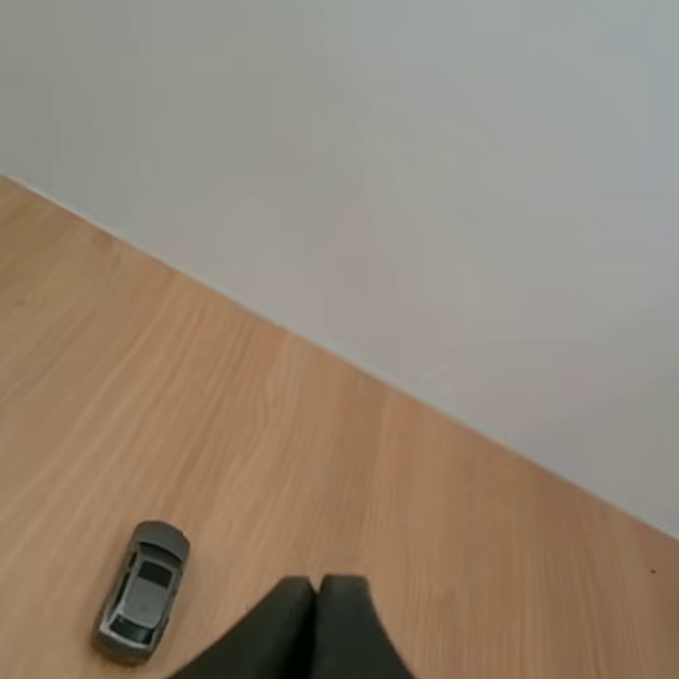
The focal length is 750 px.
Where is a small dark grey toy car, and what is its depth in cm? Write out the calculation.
Position in the image: (129, 626)
Edge pixels: (113, 581), (172, 604)
Apparent size = sqrt((172 - 113)^2 + (604 - 581)^2) = 63 px
Physical size: about 2.6 cm
Distance from the camera = focal length * physical size / apparent size = 750 * 2.6 / 63 = 31.0 cm
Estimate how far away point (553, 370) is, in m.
0.53
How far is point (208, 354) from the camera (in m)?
0.46
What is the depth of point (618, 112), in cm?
42.1
